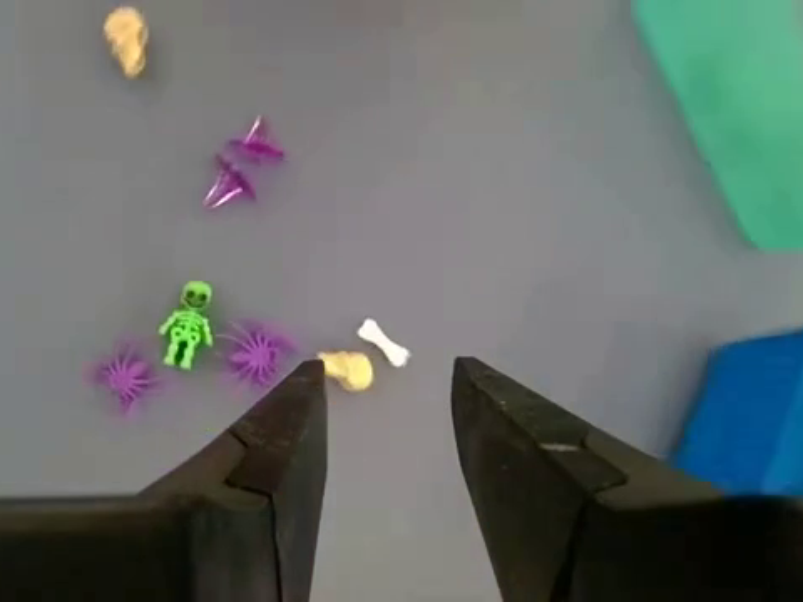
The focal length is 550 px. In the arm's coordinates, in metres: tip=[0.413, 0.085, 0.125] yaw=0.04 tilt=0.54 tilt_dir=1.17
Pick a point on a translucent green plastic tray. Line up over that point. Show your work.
Translucent green plastic tray: at (765, 92)
Spot straight below the gripper: (287, 380)
Gap right in the picture ≈ 0.216 m
Gap up in the picture ≈ 0.134 m
Picture right, in the arm's axes = (cos(yaw), sin(yaw)) = (cos(0.04), sin(0.04)) = (0.999, 0.040)
Picture up, in the arm's axes = (-sin(yaw), cos(yaw)) = (-0.040, 0.999)
Move = gap right × picture right + gap up × picture up = 0.216 × (0.999, 0.040) + 0.134 × (-0.040, 0.999) = (0.210, 0.143) m
New position = tip + move = (0.413, 0.085) + (0.210, 0.143) = (0.623, 0.228) m
Length of the move = √(0.210² + 0.143²) = 0.254 m
Lined up already (within 0.02 m)? 0.254 ≥ 0.02, so no
